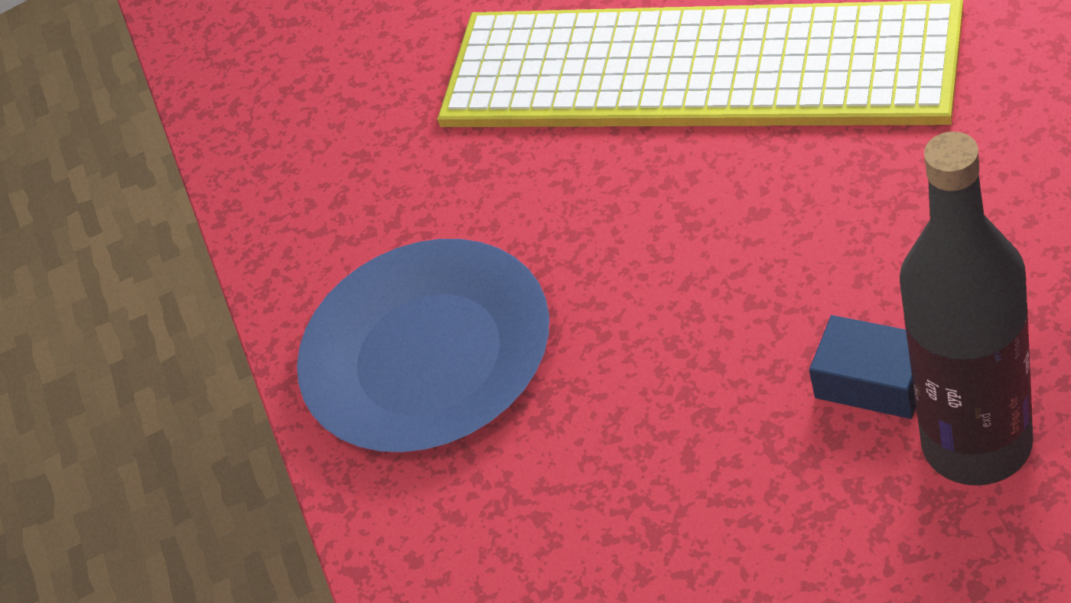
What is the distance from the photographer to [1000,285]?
1.080 meters

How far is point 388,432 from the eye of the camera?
136.1cm

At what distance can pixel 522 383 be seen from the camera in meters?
1.351

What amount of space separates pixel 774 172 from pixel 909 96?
4.84 inches

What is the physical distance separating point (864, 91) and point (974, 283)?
0.409 metres

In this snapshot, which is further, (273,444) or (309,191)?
(273,444)

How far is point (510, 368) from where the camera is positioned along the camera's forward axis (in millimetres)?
1373

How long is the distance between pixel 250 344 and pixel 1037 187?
0.633 m

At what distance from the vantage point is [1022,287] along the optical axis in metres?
1.094

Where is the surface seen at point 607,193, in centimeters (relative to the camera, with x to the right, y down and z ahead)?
(5.9, -8.8, 147.3)

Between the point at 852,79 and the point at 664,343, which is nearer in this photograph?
the point at 664,343

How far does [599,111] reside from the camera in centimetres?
151.2

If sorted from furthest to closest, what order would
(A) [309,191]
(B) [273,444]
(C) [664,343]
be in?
1. (B) [273,444]
2. (A) [309,191]
3. (C) [664,343]

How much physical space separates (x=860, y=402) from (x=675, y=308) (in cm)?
17.3

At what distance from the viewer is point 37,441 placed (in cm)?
265.1

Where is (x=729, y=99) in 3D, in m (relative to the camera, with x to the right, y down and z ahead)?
(0.160, -0.166, 1.485)

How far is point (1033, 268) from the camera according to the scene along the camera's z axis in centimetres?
132.9

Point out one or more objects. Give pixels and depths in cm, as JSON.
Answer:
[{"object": "block", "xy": [864, 367], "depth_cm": 126.5}, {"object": "bottle", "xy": [967, 327], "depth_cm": 109.0}]
